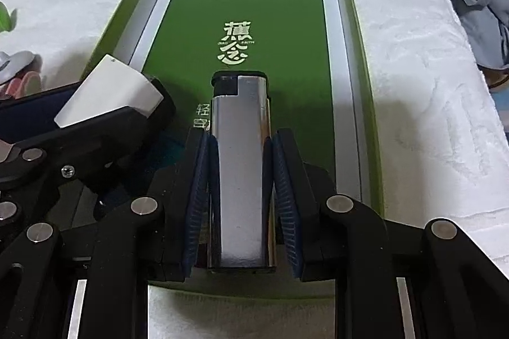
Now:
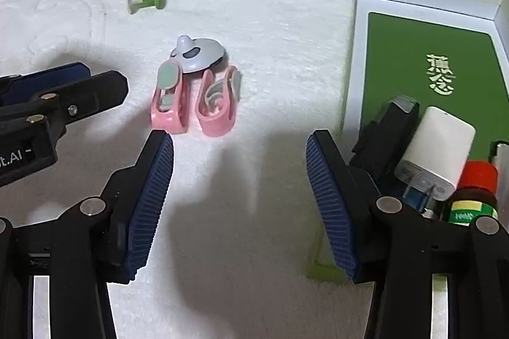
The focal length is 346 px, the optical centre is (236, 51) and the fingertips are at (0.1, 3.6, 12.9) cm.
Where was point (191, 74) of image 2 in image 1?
[2, 85]
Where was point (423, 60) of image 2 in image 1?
[220, 30]
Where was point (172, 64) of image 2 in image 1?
out of view
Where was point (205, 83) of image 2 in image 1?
[9, 91]
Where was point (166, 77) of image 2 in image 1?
out of view
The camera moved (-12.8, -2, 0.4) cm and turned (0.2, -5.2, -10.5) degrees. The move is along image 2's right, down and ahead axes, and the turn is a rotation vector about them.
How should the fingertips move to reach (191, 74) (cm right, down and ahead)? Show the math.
Match in image 1: (2, 85)
Lens distortion: too large to triangulate
Depth ~ 23.4 cm
Right of the camera = (x - centre x) * depth / focal length = (191 - 236) * 23.4 / 346 = -3.0 cm
Down from the camera = (y - centre y) * depth / focal length = (74 - 51) * 23.4 / 346 = 1.6 cm
Offset = (right, down, depth) - fingertips = (-3.0, 1.6, 23.4) - (0.1, 3.6, 12.9) = (-3.1, -2.0, 10.5) cm
Between the fingers? no
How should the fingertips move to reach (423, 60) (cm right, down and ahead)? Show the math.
Match in image 1: (220, 30)
Lens distortion: too large to triangulate
Depth ~ 23.3 cm
Right of the camera ~ 14.1 cm
Down from the camera ~ 0.7 cm
Offset = (right, down, depth) - fingertips = (14.1, 0.7, 23.3) - (0.1, 3.6, 12.9) = (14.0, -2.9, 10.4) cm
Between the fingers? no
